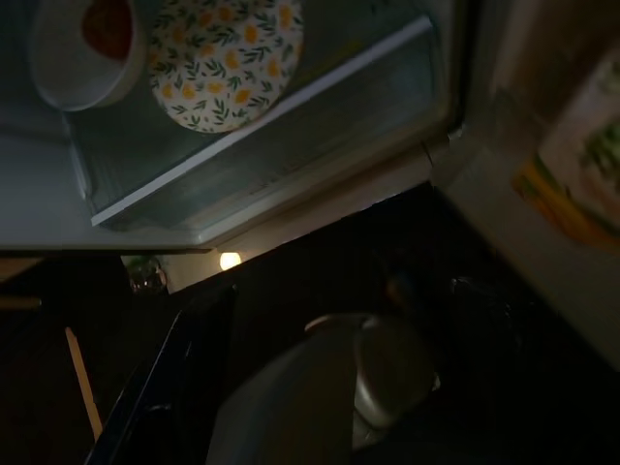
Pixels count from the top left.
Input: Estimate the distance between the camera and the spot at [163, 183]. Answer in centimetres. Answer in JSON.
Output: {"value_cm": 46.3}
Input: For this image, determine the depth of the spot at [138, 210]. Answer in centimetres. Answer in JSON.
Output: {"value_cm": 51.8}
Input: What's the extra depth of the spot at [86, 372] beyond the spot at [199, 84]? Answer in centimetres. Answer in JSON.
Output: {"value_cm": 47.7}
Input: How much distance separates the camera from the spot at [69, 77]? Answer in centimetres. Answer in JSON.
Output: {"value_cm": 46.7}
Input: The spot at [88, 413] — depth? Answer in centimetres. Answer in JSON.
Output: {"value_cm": 92.1}
